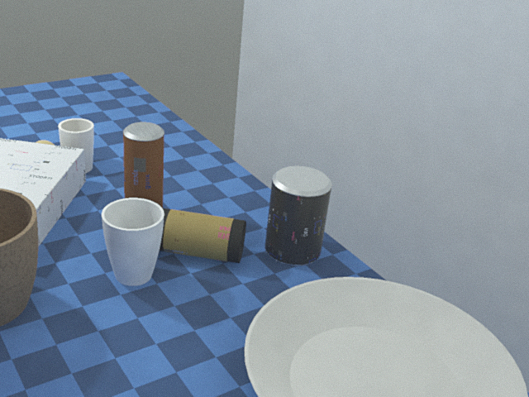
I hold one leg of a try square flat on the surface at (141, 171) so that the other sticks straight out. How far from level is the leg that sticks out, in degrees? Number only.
0
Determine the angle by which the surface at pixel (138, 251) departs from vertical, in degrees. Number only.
7
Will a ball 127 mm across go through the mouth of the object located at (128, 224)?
No.
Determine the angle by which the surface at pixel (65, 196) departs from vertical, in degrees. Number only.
0
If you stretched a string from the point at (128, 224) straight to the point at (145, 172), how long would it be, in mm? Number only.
87
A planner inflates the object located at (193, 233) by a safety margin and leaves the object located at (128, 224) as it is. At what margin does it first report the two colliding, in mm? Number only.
12
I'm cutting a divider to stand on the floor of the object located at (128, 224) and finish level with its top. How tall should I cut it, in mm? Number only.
82
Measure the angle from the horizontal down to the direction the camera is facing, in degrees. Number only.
30
